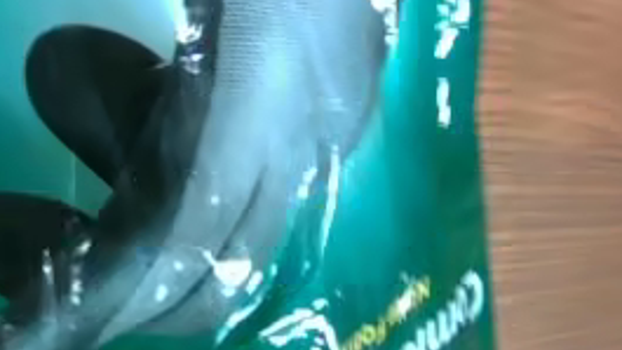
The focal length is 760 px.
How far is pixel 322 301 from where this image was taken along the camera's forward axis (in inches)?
4.38

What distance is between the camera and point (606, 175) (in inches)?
9.13

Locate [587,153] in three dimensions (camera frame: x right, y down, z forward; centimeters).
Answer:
(7.4, -0.5, 22.0)

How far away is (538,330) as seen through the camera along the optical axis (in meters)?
0.223

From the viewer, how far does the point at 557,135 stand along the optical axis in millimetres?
206

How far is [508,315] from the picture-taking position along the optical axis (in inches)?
8.15

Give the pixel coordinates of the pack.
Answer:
[142,196]

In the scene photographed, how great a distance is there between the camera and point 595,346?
0.834 ft

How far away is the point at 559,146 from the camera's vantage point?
0.207 metres

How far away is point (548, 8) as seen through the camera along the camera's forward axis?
18.8 cm
